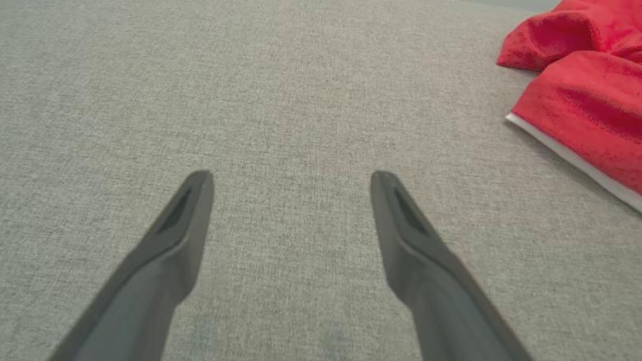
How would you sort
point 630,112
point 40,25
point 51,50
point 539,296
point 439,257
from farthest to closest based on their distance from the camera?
1. point 40,25
2. point 51,50
3. point 630,112
4. point 539,296
5. point 439,257

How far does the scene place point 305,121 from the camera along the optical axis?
216 millimetres

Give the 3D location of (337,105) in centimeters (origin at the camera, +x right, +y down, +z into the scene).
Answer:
(0.9, -4.4, 22.9)

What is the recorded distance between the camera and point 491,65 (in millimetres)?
284

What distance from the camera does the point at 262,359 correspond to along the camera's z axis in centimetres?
13.9

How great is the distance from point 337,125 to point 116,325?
0.169m

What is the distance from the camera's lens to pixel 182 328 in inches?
5.54

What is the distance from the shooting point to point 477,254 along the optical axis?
0.177 meters

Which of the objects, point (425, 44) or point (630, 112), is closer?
point (630, 112)

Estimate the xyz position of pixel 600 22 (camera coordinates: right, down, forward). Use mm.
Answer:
(162, -92, 236)

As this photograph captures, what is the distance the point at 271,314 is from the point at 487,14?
1.112 feet

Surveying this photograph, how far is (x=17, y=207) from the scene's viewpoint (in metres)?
0.158

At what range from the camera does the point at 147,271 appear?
7.2cm

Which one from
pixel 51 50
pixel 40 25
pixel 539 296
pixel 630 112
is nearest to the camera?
pixel 539 296

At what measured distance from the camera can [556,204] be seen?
200mm

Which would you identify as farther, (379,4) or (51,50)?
(379,4)

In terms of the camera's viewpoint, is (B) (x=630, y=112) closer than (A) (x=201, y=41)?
Yes

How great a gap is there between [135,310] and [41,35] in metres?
0.277

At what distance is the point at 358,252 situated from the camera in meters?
0.169

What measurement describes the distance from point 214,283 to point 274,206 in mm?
44

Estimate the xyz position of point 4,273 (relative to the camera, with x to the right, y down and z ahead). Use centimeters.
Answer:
(-12.4, 3.7, 14.1)

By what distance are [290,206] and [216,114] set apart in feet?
0.239

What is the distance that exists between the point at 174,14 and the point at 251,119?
0.143 meters
